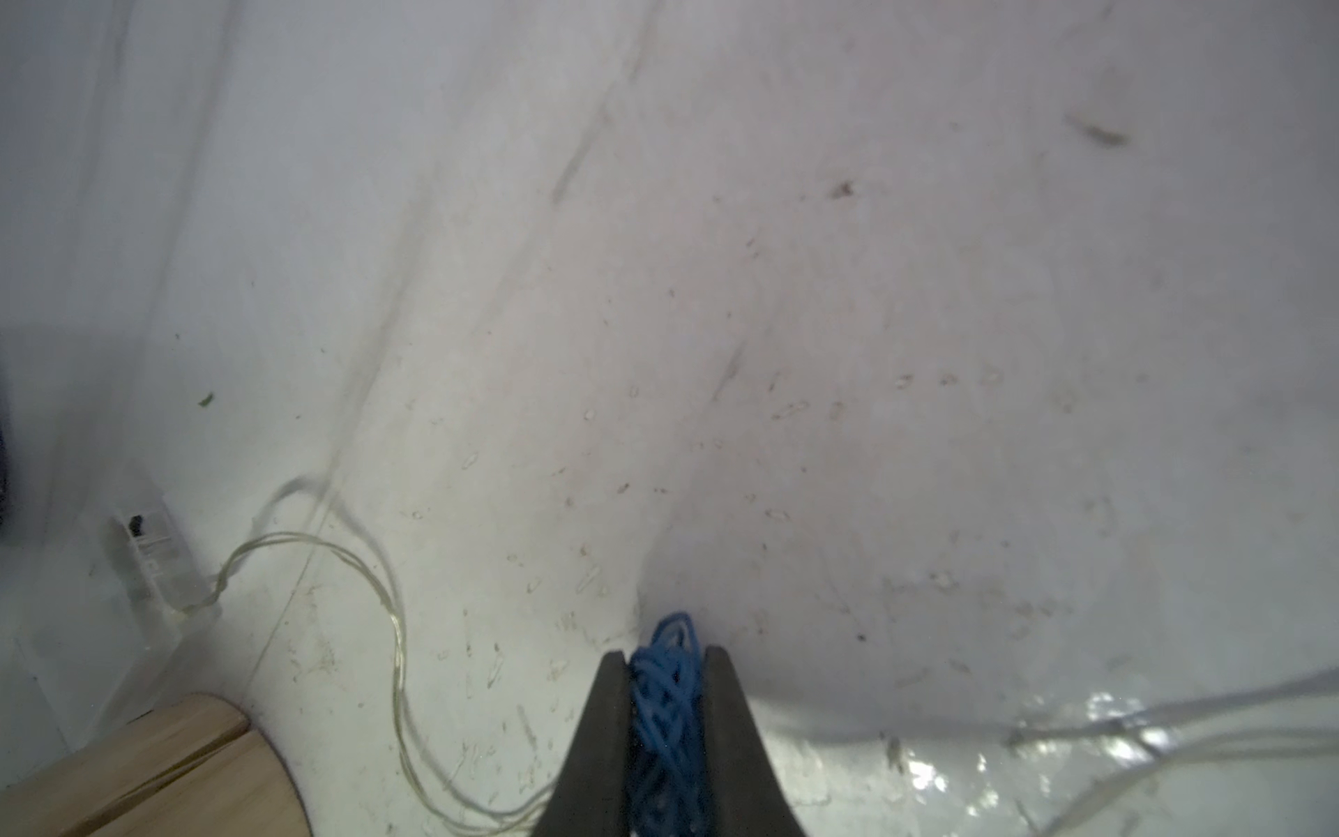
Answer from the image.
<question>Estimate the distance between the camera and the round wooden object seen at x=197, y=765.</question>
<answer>approximately 145 mm</answer>
